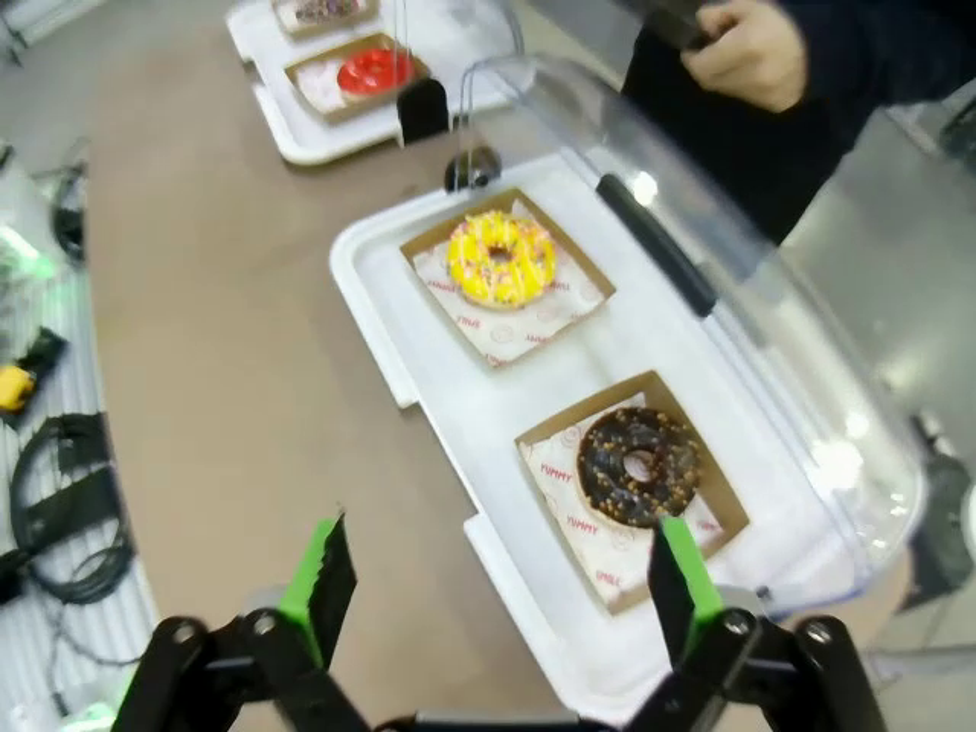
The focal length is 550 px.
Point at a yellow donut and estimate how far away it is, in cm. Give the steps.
Pixel: (499, 252)
Endpoints: (449, 247), (554, 275)
Apparent size = √((554 - 449)² + (275 - 247)²) = 109 px
True size ≈ 9.2 cm
Depth = focal length × true size / apparent size = 550 × 9.2 / 109 = 46.4 cm
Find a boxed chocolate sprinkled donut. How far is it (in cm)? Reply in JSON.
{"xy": [621, 458], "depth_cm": 39.0}
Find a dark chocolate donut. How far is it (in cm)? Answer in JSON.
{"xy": [642, 433], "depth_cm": 39.6}
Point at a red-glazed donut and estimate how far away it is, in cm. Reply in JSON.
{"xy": [377, 69], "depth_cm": 56.8}
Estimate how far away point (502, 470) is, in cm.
41.1
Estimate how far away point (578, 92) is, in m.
0.345
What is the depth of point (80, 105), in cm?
189.2
